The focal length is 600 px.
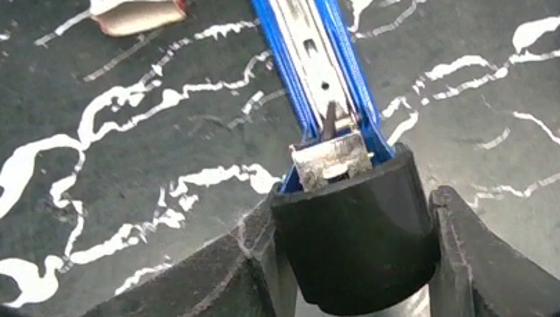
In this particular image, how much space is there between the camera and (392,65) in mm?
265

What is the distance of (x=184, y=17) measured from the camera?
0.935ft

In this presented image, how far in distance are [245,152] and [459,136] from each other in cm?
9.3

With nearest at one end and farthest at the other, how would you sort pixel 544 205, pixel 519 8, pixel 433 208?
pixel 433 208 → pixel 544 205 → pixel 519 8

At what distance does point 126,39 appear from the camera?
0.29 metres

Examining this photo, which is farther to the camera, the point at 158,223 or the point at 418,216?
the point at 158,223

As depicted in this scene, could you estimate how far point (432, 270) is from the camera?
5.14 inches

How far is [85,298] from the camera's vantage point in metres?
0.26

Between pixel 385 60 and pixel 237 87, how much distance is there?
6.7 cm

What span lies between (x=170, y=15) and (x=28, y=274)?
12.4cm

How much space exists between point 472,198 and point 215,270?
0.582 ft

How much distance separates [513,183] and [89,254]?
0.18 metres

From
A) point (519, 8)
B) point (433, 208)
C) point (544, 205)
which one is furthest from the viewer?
point (519, 8)

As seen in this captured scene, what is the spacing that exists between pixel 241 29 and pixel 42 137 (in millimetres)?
97

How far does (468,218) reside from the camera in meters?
0.11

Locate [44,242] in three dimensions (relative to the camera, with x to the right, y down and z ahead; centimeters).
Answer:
(-9.4, 3.4, 27.0)

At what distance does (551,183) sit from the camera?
0.795 ft

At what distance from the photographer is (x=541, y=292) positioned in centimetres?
7.5

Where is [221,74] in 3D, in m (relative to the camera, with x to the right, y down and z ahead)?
(-0.025, -0.038, 0.276)

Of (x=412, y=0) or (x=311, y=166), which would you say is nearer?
(x=311, y=166)

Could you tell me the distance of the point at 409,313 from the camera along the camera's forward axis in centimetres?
24.0

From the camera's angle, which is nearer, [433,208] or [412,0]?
[433,208]

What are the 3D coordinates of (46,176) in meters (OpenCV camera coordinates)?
(-0.096, 0.007, 0.277)
